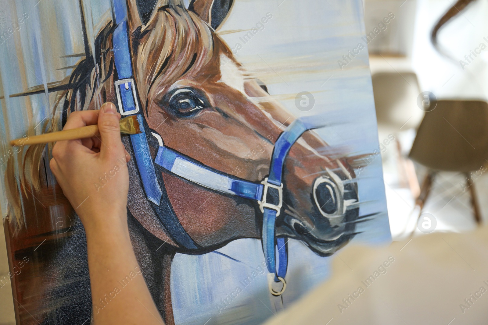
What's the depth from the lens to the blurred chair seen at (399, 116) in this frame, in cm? 207.1
